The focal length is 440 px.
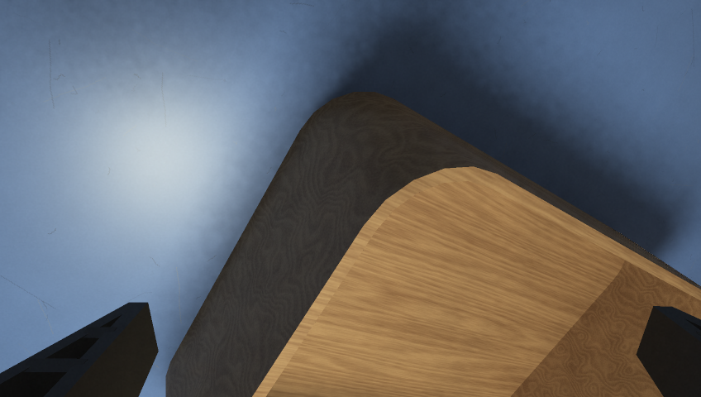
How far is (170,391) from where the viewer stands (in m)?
0.21

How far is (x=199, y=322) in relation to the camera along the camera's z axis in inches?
8.22

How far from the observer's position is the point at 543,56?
0.21 metres

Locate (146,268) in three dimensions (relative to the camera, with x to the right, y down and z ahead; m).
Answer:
(-0.090, 0.031, 0.195)

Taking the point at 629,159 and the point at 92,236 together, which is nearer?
the point at 92,236

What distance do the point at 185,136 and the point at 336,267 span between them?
0.09 meters

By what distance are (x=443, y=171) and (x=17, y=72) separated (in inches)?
5.53

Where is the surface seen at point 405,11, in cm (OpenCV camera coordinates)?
(2.2, -7.5, 17.7)

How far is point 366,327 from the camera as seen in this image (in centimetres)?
25.7

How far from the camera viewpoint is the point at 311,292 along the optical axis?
0.445 ft

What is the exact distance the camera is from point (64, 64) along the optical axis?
0.484ft

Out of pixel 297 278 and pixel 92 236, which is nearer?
pixel 297 278

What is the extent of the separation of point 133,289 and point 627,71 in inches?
10.53

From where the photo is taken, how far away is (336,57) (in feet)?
0.58

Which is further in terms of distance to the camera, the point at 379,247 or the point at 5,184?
the point at 379,247

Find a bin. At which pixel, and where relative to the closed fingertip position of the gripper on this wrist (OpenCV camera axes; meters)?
(421,277), offset (0.030, 0.017, 0.158)

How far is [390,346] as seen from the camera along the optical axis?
27.2cm

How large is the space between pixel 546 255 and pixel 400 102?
153 millimetres
